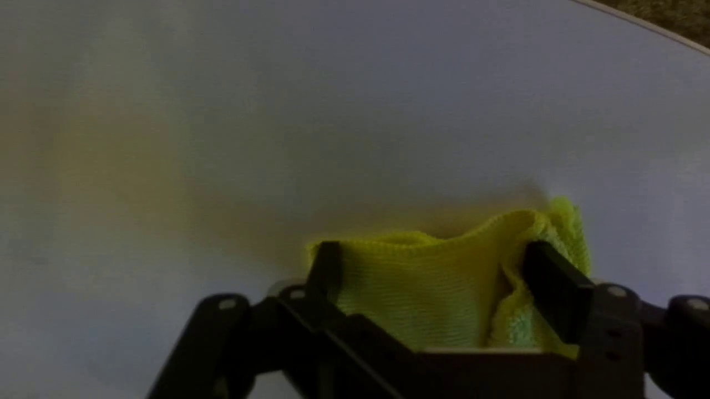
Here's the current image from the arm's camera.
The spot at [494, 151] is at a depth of sixteen centimetres.
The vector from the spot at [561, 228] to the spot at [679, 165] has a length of five centimetres.
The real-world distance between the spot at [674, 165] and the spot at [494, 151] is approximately seven centimetres.
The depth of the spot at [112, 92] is fourteen centimetres.
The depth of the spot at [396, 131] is fifteen centimetres.
